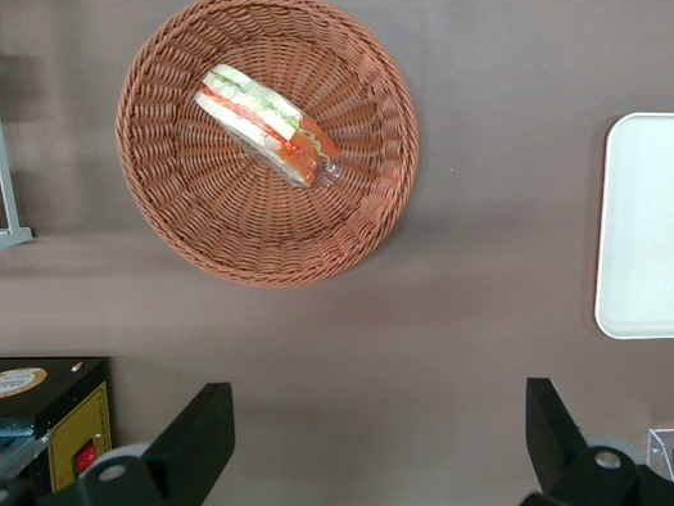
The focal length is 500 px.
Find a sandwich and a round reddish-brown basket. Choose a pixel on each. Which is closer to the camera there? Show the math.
Sandwich: at (266, 123), depth ≈ 43.2 cm
Round reddish-brown basket: at (167, 212), depth ≈ 51.2 cm
Comparison: 43.2 < 51.2
Closer to the camera: sandwich
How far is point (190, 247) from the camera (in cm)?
50.8
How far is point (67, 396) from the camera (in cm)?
50.1
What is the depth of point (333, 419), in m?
0.604
